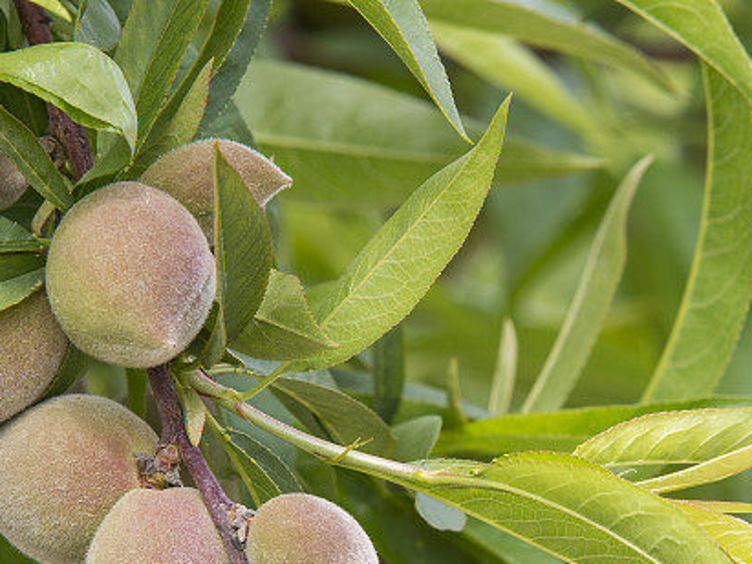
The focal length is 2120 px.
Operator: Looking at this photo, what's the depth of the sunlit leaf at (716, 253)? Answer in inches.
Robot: 15.3 inches
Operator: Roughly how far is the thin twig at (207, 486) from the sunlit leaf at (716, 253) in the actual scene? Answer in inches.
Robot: 4.8 inches
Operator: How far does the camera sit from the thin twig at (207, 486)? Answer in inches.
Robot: 12.3 inches
